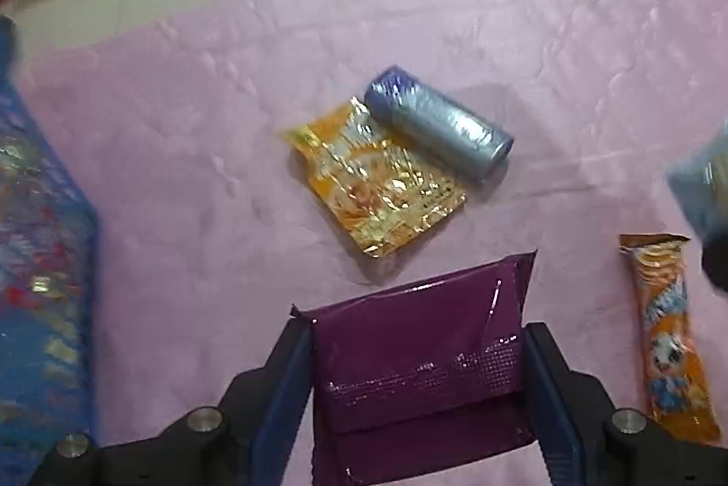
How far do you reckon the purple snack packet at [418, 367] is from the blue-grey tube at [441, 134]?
14.1 cm

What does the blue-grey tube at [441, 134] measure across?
3.1 cm

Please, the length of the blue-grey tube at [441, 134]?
8.0 cm

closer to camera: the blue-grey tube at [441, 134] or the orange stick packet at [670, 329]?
the orange stick packet

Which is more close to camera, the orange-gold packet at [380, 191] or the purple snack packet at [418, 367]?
the purple snack packet

